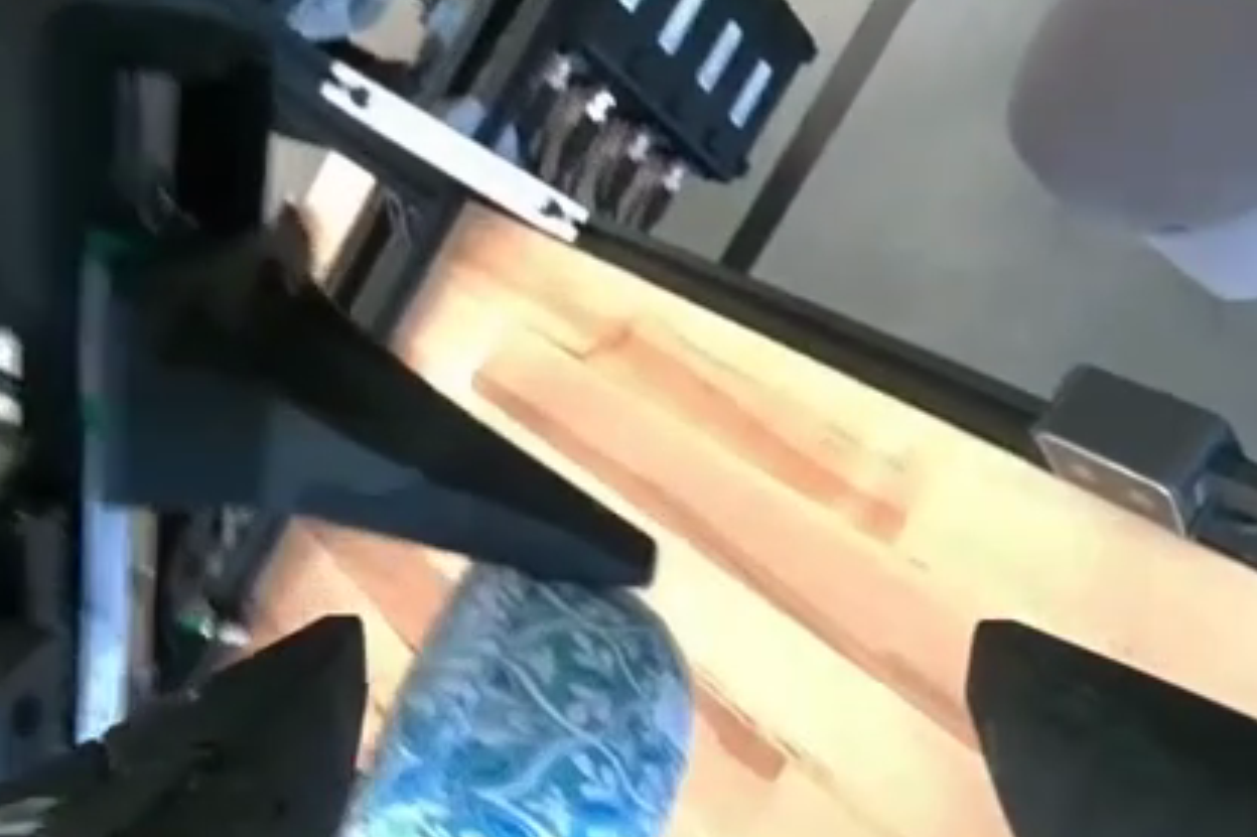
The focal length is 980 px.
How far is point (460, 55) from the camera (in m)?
0.619
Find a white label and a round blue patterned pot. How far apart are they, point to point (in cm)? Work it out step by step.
White label: at (690, 4), depth ≈ 65.1 cm
Round blue patterned pot: at (521, 787), depth ≈ 12.2 cm
Gap in the image plane ≈ 37.9 cm
Depth gap = 65.1 − 12.2 = 52.9 cm
Distance = √(gap in the image plane² + depth gap²) = √(37.9² + 52.9²) = 65.1 cm
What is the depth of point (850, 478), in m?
0.398
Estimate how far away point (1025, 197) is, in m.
1.410
